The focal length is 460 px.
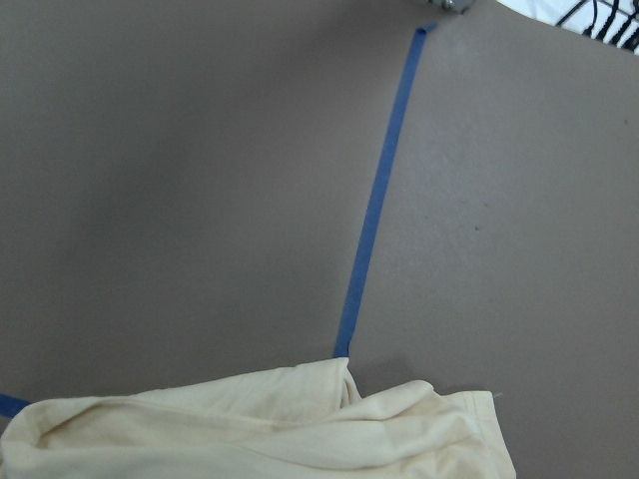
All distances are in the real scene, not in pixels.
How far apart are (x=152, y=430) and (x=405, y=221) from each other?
0.665 ft

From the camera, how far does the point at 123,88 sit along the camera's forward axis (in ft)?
1.057

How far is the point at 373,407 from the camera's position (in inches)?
10.77

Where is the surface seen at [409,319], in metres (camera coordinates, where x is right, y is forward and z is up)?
(0.058, 0.299, -0.053)

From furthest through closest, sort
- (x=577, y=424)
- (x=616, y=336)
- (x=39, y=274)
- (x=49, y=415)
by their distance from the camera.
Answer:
(x=616, y=336)
(x=577, y=424)
(x=39, y=274)
(x=49, y=415)

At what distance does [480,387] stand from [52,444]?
247mm

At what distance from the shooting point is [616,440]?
293mm

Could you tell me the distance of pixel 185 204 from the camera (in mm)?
301

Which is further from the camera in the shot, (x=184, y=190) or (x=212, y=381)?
(x=184, y=190)

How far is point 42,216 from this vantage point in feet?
0.935

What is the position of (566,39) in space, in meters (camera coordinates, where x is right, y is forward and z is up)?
(0.215, 0.403, 0.174)

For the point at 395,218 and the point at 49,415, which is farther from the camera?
the point at 395,218

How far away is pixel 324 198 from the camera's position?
1.043 ft

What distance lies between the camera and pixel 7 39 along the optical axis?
1.054ft

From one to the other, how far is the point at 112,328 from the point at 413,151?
23.5 centimetres

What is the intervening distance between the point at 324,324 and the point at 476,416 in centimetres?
10.9

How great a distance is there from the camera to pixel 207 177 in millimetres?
310

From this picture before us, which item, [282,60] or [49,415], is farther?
[282,60]

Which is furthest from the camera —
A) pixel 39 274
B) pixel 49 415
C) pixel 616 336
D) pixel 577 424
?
pixel 616 336

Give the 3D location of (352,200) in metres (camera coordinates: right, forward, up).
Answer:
(0.022, 0.321, 0.026)

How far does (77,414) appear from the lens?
243 mm

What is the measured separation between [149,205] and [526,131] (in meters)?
0.287

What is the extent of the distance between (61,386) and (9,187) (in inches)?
5.08
